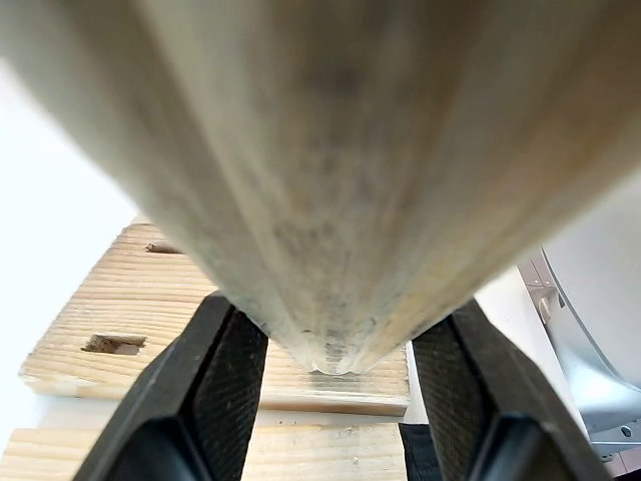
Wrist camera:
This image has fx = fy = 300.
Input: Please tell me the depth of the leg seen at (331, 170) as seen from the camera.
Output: Close to 0.037 meters.
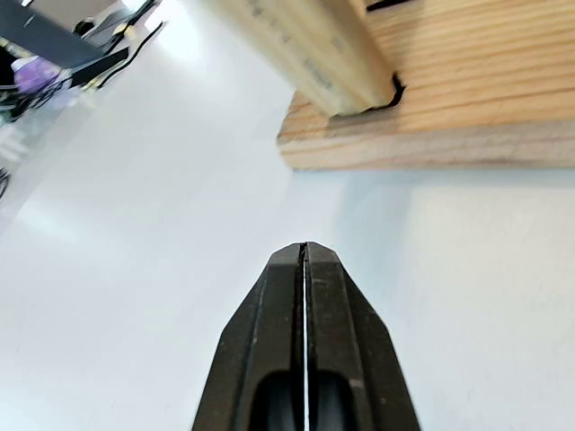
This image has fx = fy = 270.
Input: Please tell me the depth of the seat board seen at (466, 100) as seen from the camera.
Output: Close to 0.117 meters.
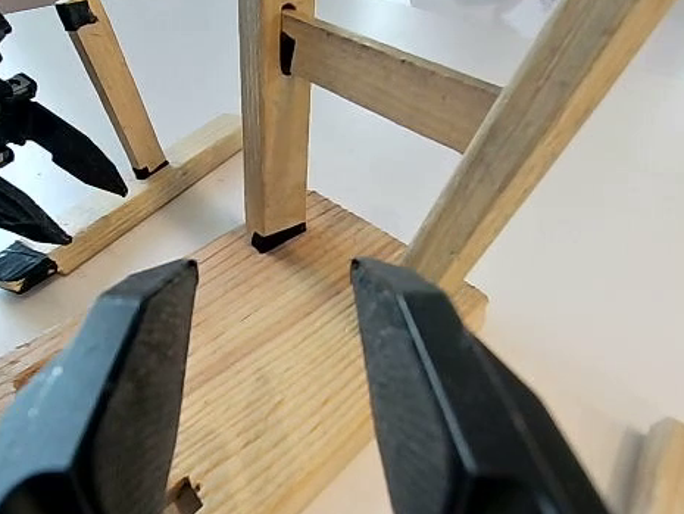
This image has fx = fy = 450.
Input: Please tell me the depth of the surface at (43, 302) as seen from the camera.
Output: Close to 0.244 meters.
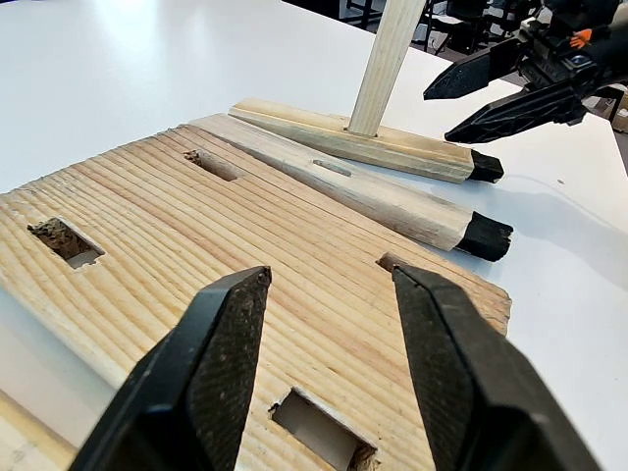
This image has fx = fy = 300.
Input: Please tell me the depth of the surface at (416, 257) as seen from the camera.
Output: Close to 0.168 meters.
